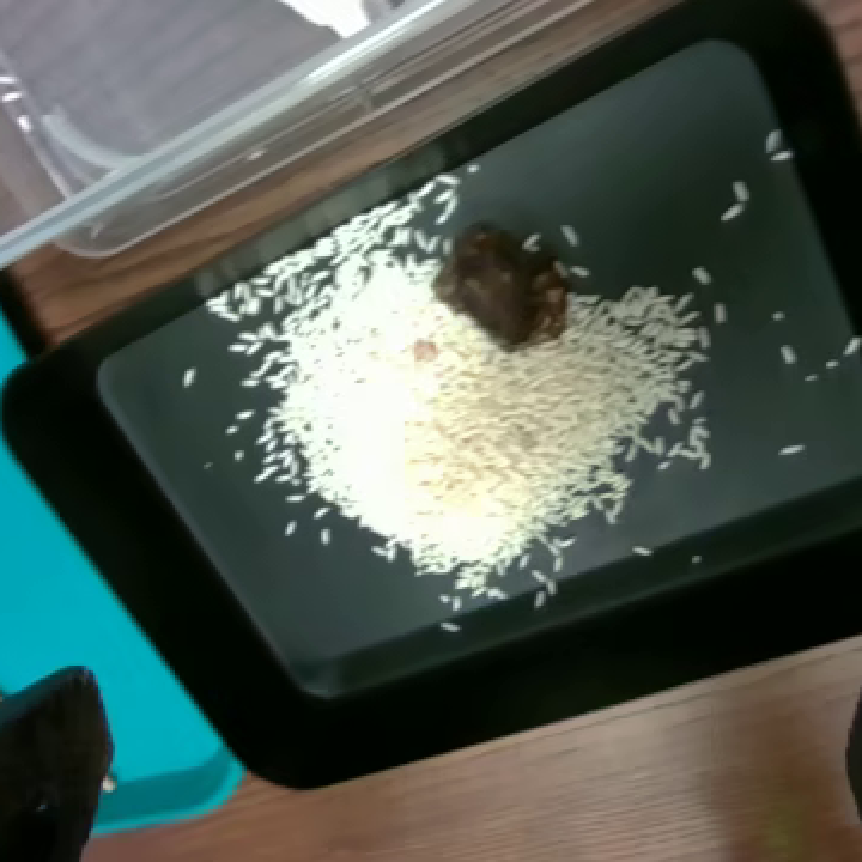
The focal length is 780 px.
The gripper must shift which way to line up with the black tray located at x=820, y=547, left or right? right
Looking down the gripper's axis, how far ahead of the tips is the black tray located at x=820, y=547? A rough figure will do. roughly 16 centimeters
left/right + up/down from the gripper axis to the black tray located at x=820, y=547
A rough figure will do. 12 centimeters to the right, 8 centimeters down
